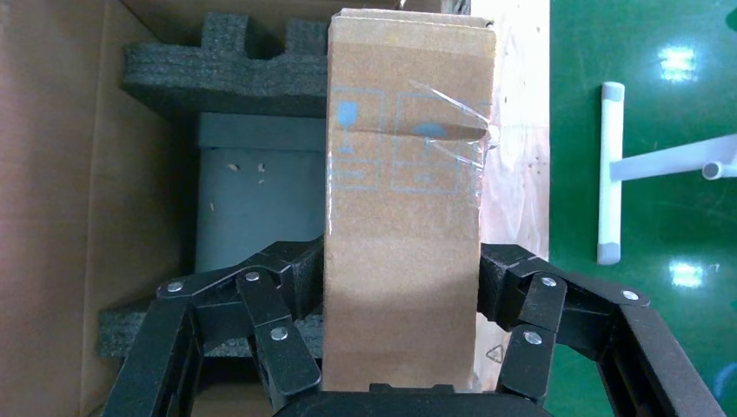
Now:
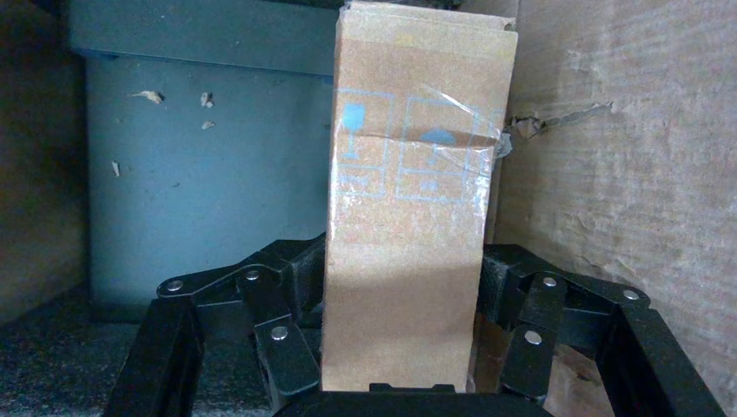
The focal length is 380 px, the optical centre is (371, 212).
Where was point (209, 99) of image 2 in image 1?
[263, 167]
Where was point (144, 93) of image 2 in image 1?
[228, 165]
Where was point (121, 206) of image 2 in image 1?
[213, 229]
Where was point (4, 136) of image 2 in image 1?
[161, 192]
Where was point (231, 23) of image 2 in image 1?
[275, 127]
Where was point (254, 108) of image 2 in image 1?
[287, 170]
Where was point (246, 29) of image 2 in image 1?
[283, 130]
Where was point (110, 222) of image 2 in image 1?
[207, 239]
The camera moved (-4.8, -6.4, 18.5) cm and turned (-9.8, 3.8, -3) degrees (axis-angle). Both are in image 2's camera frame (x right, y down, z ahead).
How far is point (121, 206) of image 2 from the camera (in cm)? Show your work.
In image 1: (213, 229)
Lens distortion: small
With the camera's turn undone = (213, 229) rotated by (9.8, -3.8, 3) degrees = (182, 154)
Parallax in x = 182 - 121 = 61 px
Pixels from centre = 182 - 371 = -189 px
Depth = (focal length * move right - pixels from centre * move ahead) / parallax = (380 * (-4.8) - (-189) * 18.5) / 61 = (-1824 - (-3496.5)) / 61 = 1672.5 / 61 = 27.4 cm
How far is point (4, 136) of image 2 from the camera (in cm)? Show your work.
In image 1: (161, 192)
Lens distortion: small
With the camera's turn undone = (161, 192) rotated by (9.8, -3.8, 3) degrees = (124, 111)
Parallax in x = 124 - 4 = 120 px
Pixels from centre = 124 - 371 = -247 px
Depth = (focal length * move right - pixels from centre * move ahead) / parallax = (380 * (-4.8) - (-247) * 18.5) / 120 = (-1824 - (-4569.5)) / 120 = 2745.5 / 120 = 22.9 cm
